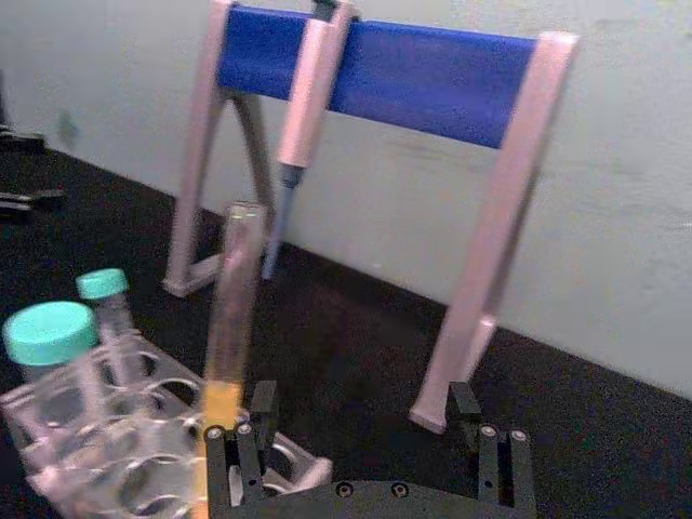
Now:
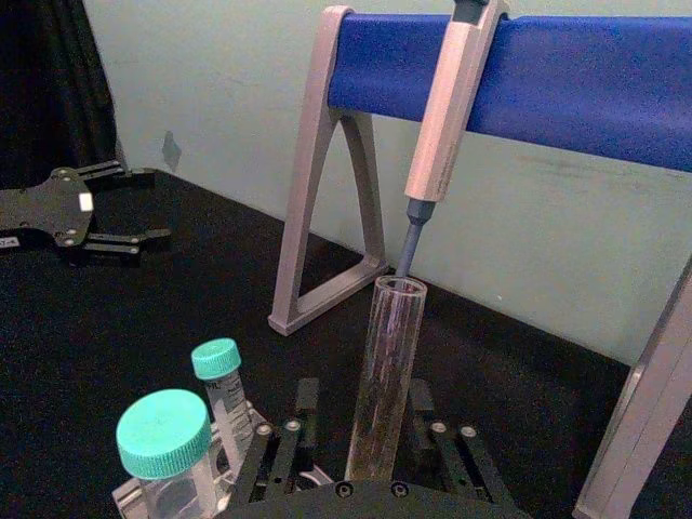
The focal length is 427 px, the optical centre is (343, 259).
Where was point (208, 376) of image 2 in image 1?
[93, 296]
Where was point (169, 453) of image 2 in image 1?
[53, 342]
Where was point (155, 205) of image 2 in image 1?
[47, 183]
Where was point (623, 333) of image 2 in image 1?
hidden
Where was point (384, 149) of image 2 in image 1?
[277, 133]
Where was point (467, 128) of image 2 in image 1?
[330, 107]
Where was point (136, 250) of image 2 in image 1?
[27, 207]
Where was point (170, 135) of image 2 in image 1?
[67, 114]
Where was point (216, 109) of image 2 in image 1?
[116, 89]
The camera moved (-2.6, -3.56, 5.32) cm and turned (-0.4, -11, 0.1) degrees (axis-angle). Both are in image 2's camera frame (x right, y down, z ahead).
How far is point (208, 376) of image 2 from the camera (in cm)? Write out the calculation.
Same point in image 1: (93, 296)
Lens distortion: small
Corrected for the turn = (93, 296) rotated by (0.4, 11, -0.1) degrees = (193, 290)
Disparity in y = 290 - 376 = -86 px
Pixels from centre = 290 - 259 = 31 px
Depth = (focal length × move down - pixels from centre × move ahead) / disparity = (427 × (-3.56) - 31 × 5.32) / (-86) = (-1520.12 - 164.92) / (-86) = -1685.04 / (-86) = 19.6 cm
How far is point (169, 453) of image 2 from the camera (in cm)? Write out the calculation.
Same point in image 1: (53, 342)
Lens distortion: small
Corrected for the turn = (53, 342) rotated by (0.4, 11, -0.1) degrees = (161, 331)
Disparity in y = 331 - 453 = -122 px
Pixels from centre = 331 - 259 = 72 px
Depth = (focal length × move down - pixels from centre × move ahead) / disparity = (427 × (-3.56) - 72 × 5.32) / (-122) = (-1520.12 - 383.04) / (-122) = -1903.16 / (-122) = 15.6 cm
